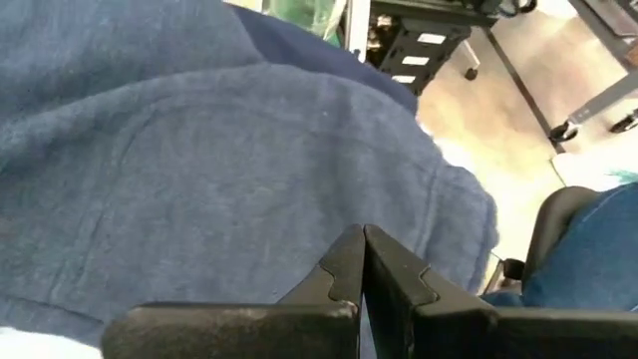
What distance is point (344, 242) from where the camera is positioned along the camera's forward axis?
8.8cm

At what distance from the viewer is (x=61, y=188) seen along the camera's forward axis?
125 millimetres

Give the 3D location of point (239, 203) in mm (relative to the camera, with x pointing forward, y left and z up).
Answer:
(143, 36, -9)

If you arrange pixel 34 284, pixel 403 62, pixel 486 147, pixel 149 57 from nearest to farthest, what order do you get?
pixel 34 284 → pixel 149 57 → pixel 403 62 → pixel 486 147

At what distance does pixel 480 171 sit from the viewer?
1528 millimetres

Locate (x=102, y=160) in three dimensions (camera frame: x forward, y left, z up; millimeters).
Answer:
(132, 91, 9)

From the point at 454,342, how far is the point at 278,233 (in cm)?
10.8

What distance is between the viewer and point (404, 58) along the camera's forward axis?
1.669 ft

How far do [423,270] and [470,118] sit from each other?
1.811 metres

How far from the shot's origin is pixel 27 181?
12.3 cm

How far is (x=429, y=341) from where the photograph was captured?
50mm

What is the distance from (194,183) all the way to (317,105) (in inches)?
2.82

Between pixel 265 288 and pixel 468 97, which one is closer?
pixel 265 288

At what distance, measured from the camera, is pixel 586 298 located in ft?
1.627

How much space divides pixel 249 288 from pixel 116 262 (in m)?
0.052

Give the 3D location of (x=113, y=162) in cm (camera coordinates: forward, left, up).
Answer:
(13.3, 8.7, 0.8)

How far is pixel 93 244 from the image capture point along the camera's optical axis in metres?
0.122

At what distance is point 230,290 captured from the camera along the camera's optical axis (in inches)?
5.24

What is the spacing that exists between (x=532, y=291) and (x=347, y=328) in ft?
2.156

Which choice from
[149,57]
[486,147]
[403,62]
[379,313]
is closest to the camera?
[379,313]

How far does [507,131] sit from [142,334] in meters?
1.995

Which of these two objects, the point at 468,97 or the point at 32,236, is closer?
the point at 32,236
